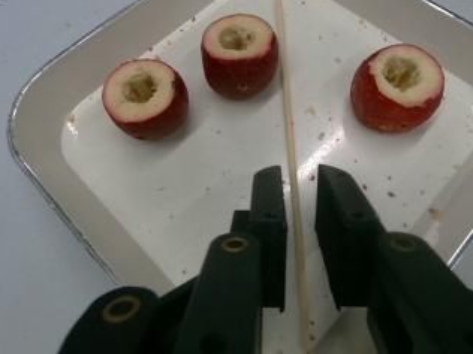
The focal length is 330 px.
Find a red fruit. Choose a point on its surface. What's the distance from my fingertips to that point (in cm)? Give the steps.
Where the fingertips would meet: at (292, 196), depth ≈ 11.4 cm
Red fruit: at (144, 91), depth ≈ 12.3 cm
Forward = object depth - fingertip depth = 12.3 - 11.4 = 0.9 cm
Right of the fingertips ≈ -5.5 cm
Down from the fingertips ≈ -3.9 cm
Distance = √(forward² + right² + down²) = √(0.9² + (-5.5)² + (-3.9)²) = 6.8 cm
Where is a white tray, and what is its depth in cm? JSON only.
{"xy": [144, 197], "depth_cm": 11.8}
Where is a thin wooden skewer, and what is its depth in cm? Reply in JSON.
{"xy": [303, 303], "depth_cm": 10.3}
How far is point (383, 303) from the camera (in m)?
0.066
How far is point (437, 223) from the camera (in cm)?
11.1
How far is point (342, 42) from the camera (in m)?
0.141
